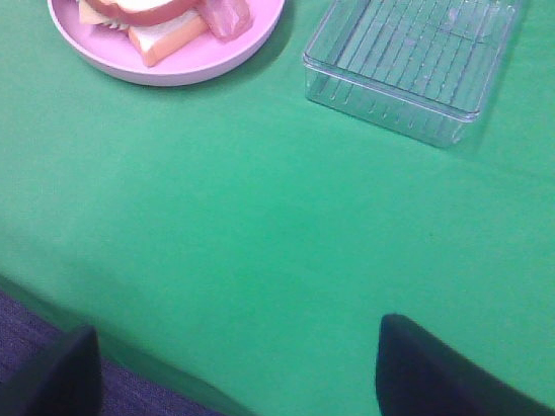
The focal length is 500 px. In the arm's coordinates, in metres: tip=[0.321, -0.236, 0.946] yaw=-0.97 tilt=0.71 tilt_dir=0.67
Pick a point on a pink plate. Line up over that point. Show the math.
Pink plate: at (207, 58)
Spot straight below the gripper: (241, 386)
Offset right in the picture ≈ -0.027 m
Offset up in the picture ≈ 0.267 m
Picture right, in the arm's axes = (cos(yaw), sin(yaw)) = (cos(-0.97), sin(-0.97)) = (0.565, -0.825)
Picture up, in the arm's axes = (-sin(yaw), cos(yaw)) = (0.825, 0.565)
Move = offset right × picture right + offset up × picture up = -0.027 × (0.565, -0.825) + 0.267 × (0.825, 0.565) = (0.205, 0.173) m
New position = tip + move = (0.321, -0.236) + (0.205, 0.173) = (0.526, -0.063) m
Distance to move = √(0.205² + 0.173²) = 0.268 m
Already lined up (within 0.02 m)? 0.268 ≥ 0.02, so no
